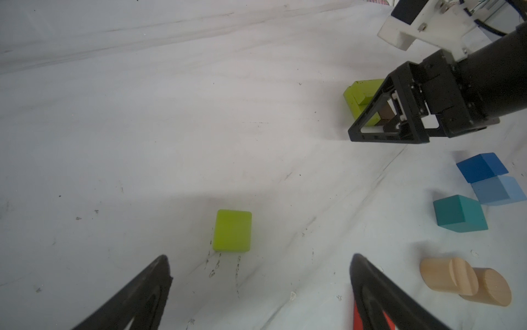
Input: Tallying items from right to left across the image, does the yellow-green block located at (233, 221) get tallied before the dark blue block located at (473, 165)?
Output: no
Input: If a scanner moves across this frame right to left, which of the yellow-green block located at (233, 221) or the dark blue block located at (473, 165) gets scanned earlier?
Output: the dark blue block
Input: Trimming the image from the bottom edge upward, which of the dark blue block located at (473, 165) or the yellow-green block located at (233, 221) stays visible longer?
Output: the dark blue block
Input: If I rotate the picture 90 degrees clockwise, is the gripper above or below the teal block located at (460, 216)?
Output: above
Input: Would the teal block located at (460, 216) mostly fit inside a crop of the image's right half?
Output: yes
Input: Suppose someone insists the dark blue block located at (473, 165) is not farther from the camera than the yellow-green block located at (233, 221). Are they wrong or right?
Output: wrong
